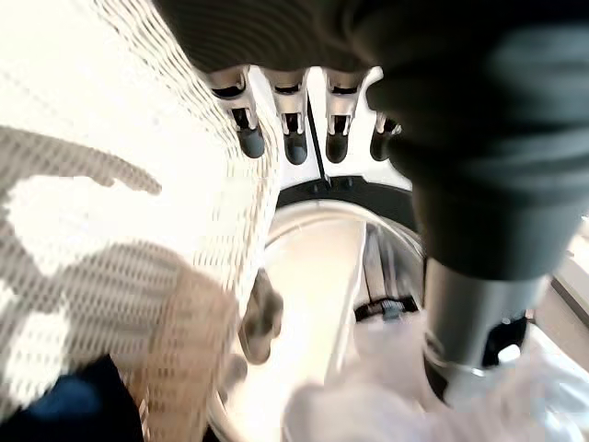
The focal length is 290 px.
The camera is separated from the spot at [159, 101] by 0.26 meters.
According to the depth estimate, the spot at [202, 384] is 0.24 meters from the camera.
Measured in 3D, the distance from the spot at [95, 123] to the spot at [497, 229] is 0.27 meters.
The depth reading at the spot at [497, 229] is 0.06 meters.
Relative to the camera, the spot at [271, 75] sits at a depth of 0.11 meters.
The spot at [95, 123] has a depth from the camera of 0.22 meters.
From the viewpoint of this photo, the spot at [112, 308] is 0.24 meters away.
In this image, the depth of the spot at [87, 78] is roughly 0.21 meters.
